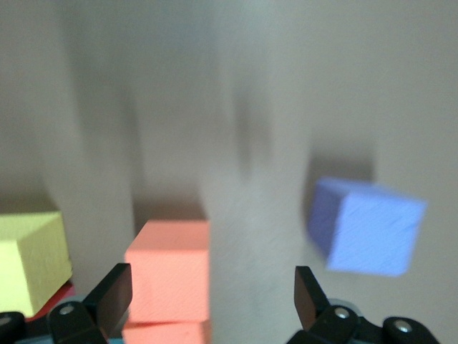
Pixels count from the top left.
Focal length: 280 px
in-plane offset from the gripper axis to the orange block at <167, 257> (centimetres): 3 left, then 0 up
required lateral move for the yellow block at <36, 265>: left
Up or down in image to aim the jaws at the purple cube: up
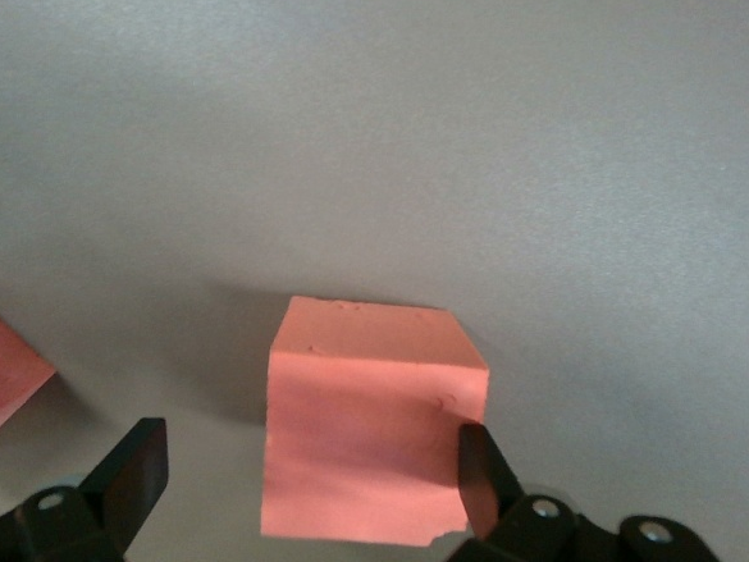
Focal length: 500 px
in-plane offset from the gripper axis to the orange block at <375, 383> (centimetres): 2 right, then 3 up
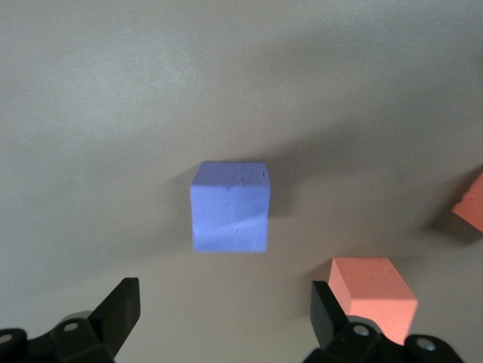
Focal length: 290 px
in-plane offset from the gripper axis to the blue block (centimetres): 0 right, then 5 up
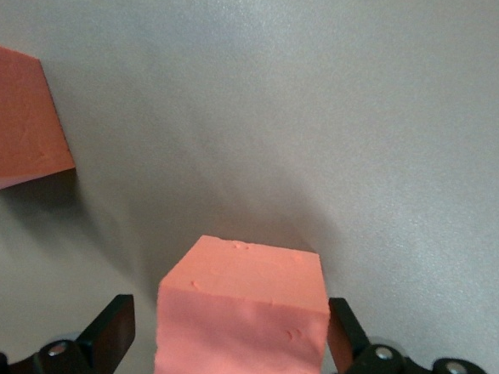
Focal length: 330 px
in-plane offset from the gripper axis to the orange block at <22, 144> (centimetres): 9 left, then 8 up
